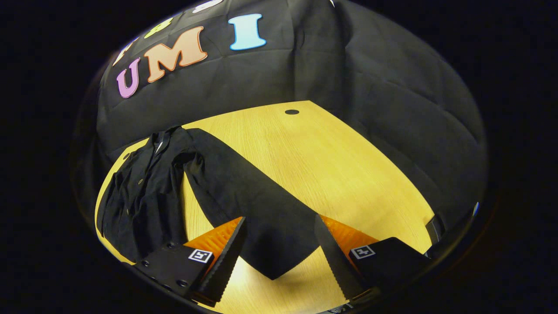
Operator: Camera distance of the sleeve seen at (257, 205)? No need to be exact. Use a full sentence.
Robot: Measured from the camera, the sleeve seen at (257, 205) is 222 mm away.
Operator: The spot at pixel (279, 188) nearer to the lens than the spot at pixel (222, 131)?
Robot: yes
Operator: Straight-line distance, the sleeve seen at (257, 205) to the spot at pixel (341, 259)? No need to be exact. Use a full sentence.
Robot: The distance of the sleeve seen at (257, 205) from the spot at pixel (341, 259) is about 169 mm.
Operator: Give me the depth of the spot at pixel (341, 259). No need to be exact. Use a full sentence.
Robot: From where the picture was taken, the spot at pixel (341, 259) is about 70 mm away.
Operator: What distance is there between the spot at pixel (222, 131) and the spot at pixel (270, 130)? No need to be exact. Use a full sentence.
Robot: The spot at pixel (270, 130) lies at a distance from the spot at pixel (222, 131) of about 166 mm.
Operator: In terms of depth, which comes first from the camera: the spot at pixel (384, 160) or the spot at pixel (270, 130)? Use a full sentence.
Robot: In the depth comparison of the spot at pixel (384, 160) and the spot at pixel (270, 130), the closer one is the spot at pixel (384, 160).
